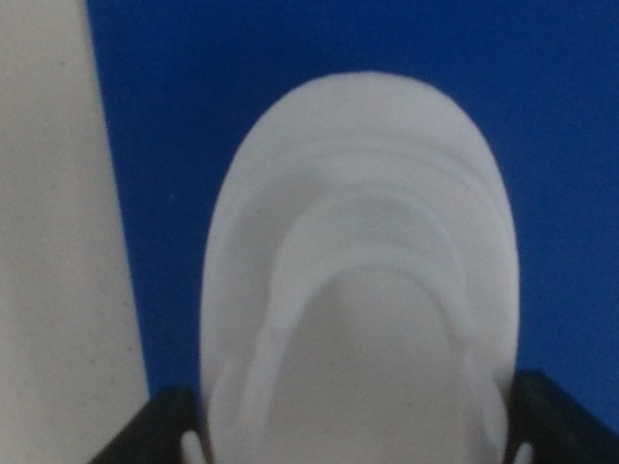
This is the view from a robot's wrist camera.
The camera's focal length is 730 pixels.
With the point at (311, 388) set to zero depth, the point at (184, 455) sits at -24 mm.
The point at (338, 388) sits 127 mm from the camera.
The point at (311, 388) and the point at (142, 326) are 42 mm apart.
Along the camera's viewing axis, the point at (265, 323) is 130 mm out.
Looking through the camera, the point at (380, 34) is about 133 mm away.
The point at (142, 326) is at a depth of 151 mm.
